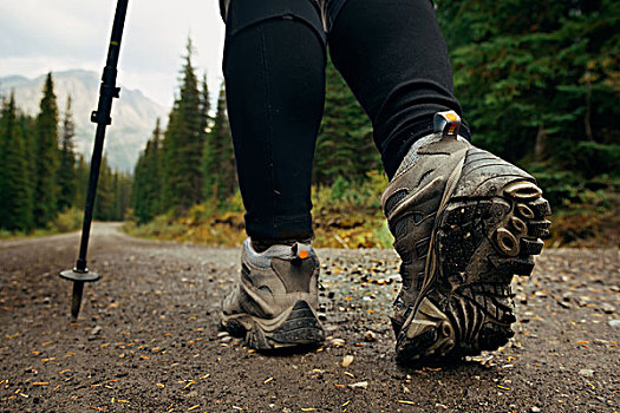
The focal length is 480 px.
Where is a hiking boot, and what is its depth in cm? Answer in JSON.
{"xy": [459, 244], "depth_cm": 46.4}
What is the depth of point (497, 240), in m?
0.458
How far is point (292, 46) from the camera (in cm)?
56.0
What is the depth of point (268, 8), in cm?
55.9
